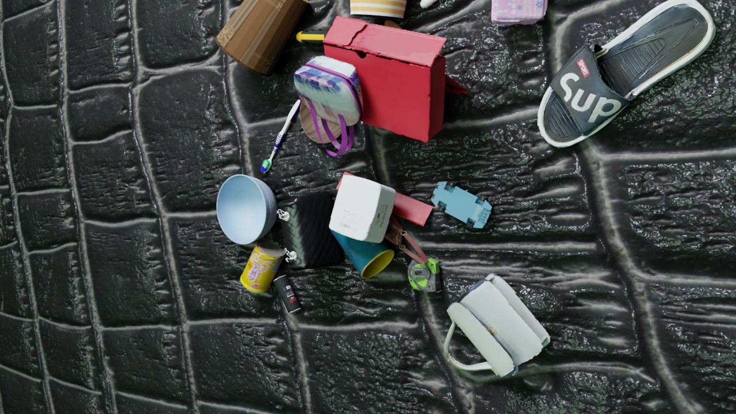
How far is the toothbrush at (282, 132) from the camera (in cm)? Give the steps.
Edges: (299, 99), (262, 173)
True size across the view ~ 17.7 cm
Size in pixels = sqrt((299 - 262)**2 + (173 - 99)**2) = 83 px
Focal length ~ 530 px
Distance = focal length * true size / size in pixels = 530 * 17.7 / 83 = 113.0 cm
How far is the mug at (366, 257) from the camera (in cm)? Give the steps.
Edges: (332, 230), (364, 278)
True size across the view ~ 11.2 cm
Size in pixels = sqrt((364 - 332)**2 + (278 - 230)**2) = 58 px
Distance = focal length * true size / size in pixels = 530 * 11.2 / 58 = 102.3 cm
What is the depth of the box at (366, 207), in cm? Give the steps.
Edges: (370, 180), (353, 239)
True size across the view ~ 11.2 cm
Size in pixels = sqrt((370 - 353)**2 + (239 - 180)**2) = 61 px
Distance = focal length * true size / size in pixels = 530 * 11.2 / 61 = 97.3 cm
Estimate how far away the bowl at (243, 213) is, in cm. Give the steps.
Edges: (244, 174), (244, 245)
True size across the view ~ 15.5 cm
Size in pixels = 245 - 174 = 71 px
Distance = focal length * true size / size in pixels = 530 * 15.5 / 71 = 115.7 cm
